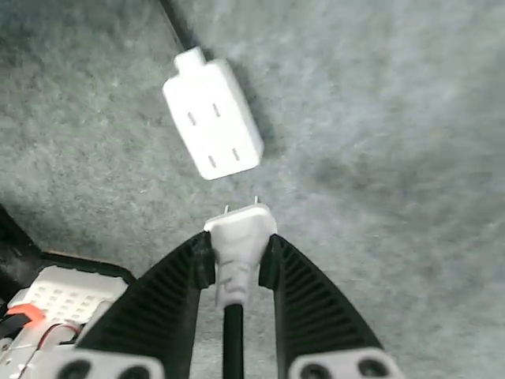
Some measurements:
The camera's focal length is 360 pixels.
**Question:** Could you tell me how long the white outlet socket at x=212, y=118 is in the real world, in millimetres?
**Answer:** 57 millimetres

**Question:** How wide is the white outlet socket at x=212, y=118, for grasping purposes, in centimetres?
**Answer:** 3.4 centimetres

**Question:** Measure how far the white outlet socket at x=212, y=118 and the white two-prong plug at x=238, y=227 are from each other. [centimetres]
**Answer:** 5.3 centimetres

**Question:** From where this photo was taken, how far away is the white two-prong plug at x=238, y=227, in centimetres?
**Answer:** 13.1 centimetres

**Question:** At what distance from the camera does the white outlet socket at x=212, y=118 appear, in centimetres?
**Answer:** 15.8 centimetres

